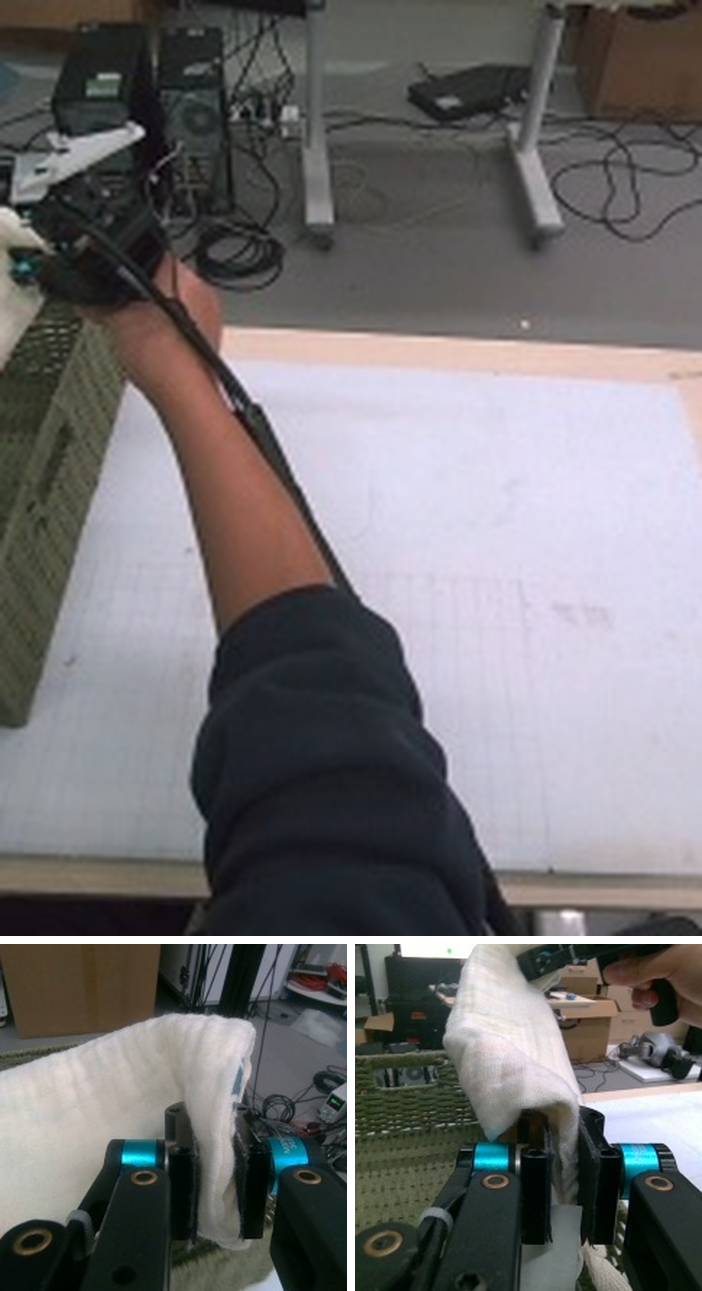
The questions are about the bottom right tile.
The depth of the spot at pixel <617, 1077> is 2.48 m.
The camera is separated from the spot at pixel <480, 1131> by 0.46 m.
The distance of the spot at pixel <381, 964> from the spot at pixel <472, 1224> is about 3.16 m.
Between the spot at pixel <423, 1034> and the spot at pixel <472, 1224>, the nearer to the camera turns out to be the spot at pixel <472, 1224>.
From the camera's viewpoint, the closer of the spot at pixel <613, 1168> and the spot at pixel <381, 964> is the spot at pixel <613, 1168>.
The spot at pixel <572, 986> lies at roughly 2.57 m from the camera.
